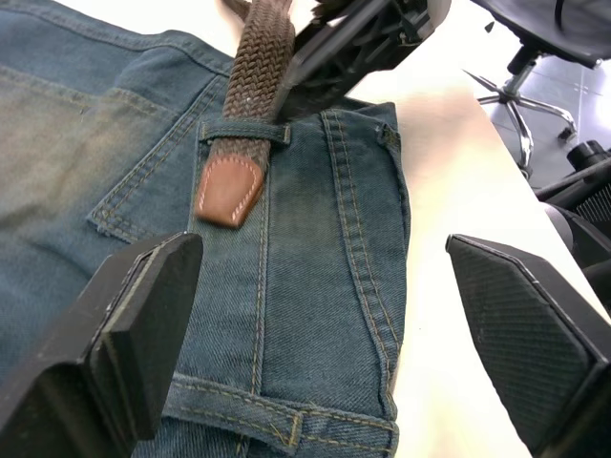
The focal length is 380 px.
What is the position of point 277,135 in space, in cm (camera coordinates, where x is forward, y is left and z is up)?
(20.6, 1.5, 5.1)

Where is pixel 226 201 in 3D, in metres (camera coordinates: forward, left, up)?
(0.182, 0.038, 0.013)

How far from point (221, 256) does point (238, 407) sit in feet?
0.218

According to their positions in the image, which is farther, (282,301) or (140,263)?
(282,301)

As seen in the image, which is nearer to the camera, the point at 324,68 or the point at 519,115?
the point at 324,68

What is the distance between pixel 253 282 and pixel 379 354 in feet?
0.197

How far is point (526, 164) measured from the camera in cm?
117.6

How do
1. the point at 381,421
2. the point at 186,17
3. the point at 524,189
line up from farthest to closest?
the point at 186,17 → the point at 524,189 → the point at 381,421

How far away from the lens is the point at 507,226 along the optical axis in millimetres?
227

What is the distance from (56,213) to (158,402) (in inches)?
5.93

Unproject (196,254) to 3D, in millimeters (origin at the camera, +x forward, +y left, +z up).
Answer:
(97, 28, -7)

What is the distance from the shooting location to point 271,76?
0.693ft

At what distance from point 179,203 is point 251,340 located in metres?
0.087

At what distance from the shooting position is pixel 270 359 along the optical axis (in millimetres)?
144

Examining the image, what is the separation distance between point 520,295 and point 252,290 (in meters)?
0.112

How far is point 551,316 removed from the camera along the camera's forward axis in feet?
0.207

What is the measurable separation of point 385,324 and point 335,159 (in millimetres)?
98

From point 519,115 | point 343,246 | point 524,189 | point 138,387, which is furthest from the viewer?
point 519,115

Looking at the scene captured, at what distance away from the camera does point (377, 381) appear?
0.143 m

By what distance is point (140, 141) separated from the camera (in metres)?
0.217

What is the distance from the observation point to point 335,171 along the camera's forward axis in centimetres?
21.1

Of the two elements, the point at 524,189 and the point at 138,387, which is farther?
the point at 524,189

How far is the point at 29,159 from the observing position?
0.666 feet
